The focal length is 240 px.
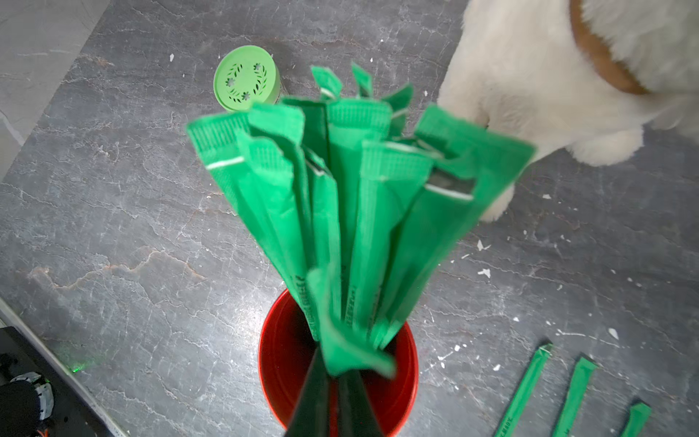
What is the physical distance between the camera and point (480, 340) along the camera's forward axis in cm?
22.9

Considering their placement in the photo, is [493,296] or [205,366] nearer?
[493,296]

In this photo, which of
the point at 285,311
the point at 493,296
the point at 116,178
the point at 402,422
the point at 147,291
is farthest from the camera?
the point at 116,178

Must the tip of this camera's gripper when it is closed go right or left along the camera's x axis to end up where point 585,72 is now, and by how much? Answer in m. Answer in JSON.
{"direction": "right", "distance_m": 0.139}

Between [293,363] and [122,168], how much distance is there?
0.329 m

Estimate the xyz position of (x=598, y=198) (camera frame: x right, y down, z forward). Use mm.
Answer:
(244, -18, 227)

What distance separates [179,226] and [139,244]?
5.8 cm

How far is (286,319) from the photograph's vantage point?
160 millimetres

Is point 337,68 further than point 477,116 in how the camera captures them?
Yes

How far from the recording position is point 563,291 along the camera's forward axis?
22.4 centimetres

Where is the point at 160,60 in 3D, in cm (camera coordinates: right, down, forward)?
(-23.6, -19.8, 32.8)

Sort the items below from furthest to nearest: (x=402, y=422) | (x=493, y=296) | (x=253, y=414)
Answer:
1. (x=253, y=414)
2. (x=493, y=296)
3. (x=402, y=422)

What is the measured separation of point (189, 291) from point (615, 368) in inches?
16.50

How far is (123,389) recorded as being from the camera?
282 mm

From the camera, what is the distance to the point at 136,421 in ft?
0.901

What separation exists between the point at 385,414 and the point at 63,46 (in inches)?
23.36

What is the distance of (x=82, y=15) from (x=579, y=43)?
595 millimetres

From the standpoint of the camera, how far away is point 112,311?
0.970 feet

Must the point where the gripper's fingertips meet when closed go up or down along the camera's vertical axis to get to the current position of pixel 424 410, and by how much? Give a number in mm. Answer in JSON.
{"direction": "down", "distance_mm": 117}

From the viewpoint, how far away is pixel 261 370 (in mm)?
146

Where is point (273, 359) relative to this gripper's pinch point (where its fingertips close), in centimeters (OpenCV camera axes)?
(-4.0, 3.2, 5.9)

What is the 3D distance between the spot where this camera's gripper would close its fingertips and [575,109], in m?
0.189

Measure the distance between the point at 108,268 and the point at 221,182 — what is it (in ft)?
1.159

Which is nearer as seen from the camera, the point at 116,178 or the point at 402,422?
the point at 402,422

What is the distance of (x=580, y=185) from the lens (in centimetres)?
23.1

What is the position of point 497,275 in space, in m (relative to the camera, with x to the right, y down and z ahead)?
(0.154, 0.051, 0.233)

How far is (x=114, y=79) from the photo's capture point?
0.338 meters
